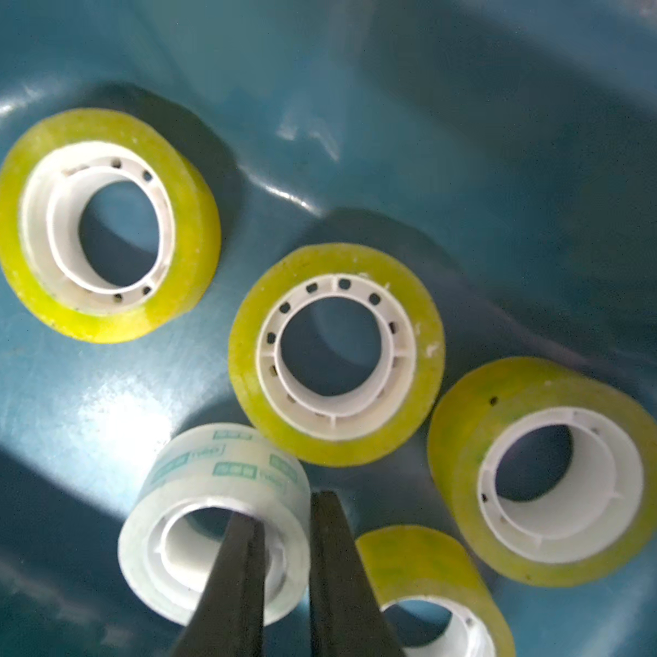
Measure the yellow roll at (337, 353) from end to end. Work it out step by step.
Physical size ≈ 4.8 cm
Edges: (276, 444), (400, 263)
Apparent size = sqrt((400 - 276)^2 + (444 - 263)^2) = 219 px
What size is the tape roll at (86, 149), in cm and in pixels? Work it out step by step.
Physical size ≈ 5.0 cm
Edges: (5, 275), (197, 171)
Apparent size = sqrt((197 - 5)^2 + (275 - 171)^2) = 218 px
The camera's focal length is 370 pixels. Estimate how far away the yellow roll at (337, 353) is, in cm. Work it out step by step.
Depth = focal length * physical size / apparent size = 370 * 4.8 / 219 = 8.1 cm
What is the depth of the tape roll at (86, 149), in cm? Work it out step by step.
Depth = focal length * physical size / apparent size = 370 * 5.0 / 218 = 8.5 cm
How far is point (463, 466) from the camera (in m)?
0.09
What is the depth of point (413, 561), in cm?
9.6
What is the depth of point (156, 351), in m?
0.10
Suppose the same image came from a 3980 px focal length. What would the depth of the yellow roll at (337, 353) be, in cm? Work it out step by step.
Depth = focal length * physical size / apparent size = 3980 * 4.8 / 219 = 87.2 cm
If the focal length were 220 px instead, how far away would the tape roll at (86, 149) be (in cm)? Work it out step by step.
Depth = focal length * physical size / apparent size = 220 * 5.0 / 218 = 5.0 cm
